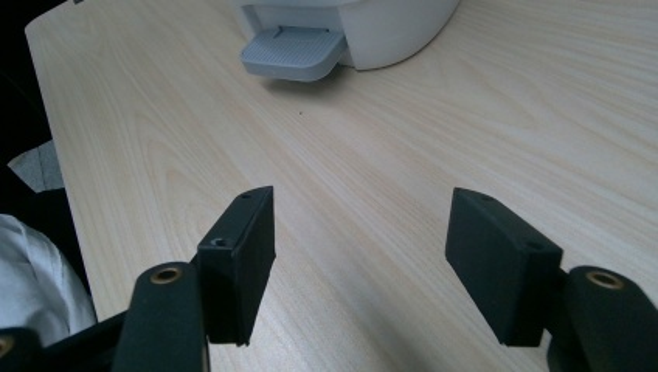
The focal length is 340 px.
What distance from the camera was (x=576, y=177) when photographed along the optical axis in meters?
0.153

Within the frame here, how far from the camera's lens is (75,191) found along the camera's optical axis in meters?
0.237

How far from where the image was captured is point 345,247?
162 mm

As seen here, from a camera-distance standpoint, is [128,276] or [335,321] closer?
[335,321]

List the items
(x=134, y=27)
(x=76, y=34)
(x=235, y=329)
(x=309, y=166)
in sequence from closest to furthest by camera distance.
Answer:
(x=235, y=329) → (x=309, y=166) → (x=134, y=27) → (x=76, y=34)

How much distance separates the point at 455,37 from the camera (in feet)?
0.736

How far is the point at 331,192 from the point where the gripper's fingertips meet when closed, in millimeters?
70

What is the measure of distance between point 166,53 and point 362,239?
0.881 ft

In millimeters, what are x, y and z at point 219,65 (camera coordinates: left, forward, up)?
(90, 277, 99)

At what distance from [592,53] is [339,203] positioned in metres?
0.167

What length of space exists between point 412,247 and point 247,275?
0.097 metres

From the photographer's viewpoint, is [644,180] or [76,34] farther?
[76,34]

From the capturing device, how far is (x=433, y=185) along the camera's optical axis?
16.9 cm

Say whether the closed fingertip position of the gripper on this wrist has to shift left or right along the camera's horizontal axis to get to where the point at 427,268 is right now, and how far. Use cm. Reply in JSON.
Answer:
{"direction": "right", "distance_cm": 3.4}

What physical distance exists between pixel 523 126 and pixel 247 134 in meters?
0.163

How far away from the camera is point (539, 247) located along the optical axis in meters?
0.071

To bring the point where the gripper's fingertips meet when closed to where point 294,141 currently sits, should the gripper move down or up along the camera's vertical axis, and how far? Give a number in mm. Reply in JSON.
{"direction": "up", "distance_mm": 34}

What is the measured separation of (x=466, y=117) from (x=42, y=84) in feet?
1.335

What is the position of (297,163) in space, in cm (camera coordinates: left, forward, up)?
(1.8, 19.9, 1.3)

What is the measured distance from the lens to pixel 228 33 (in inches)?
11.87

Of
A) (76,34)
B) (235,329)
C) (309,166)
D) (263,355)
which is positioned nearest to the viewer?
(235,329)

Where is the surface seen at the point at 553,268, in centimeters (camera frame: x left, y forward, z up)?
(-4.6, 6.9, -1.7)

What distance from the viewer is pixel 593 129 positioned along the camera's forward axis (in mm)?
164

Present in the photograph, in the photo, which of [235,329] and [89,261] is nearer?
[235,329]

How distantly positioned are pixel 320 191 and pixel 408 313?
3.04 inches

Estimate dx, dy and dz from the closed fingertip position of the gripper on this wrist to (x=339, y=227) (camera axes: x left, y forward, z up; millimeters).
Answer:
(4, 57, -14)

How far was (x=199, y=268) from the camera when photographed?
0.229 feet
